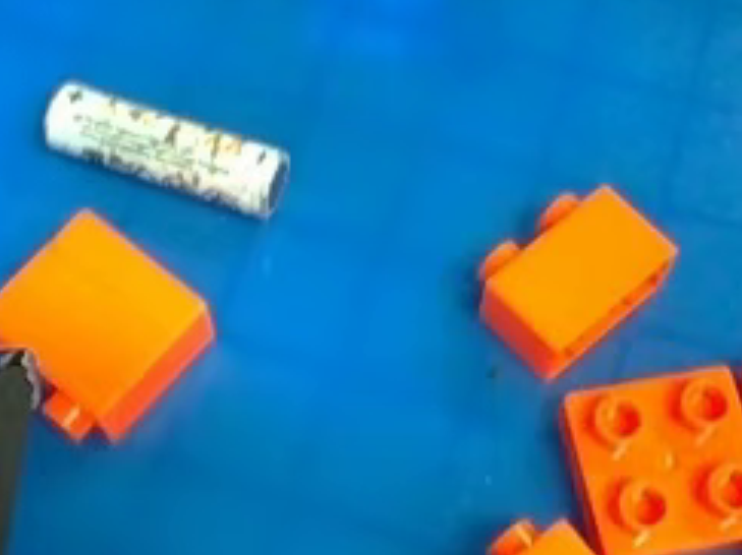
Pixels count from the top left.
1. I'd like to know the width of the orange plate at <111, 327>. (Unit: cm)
3.1 cm
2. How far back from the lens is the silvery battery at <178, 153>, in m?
0.211 m
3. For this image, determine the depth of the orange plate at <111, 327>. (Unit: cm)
19.8 cm
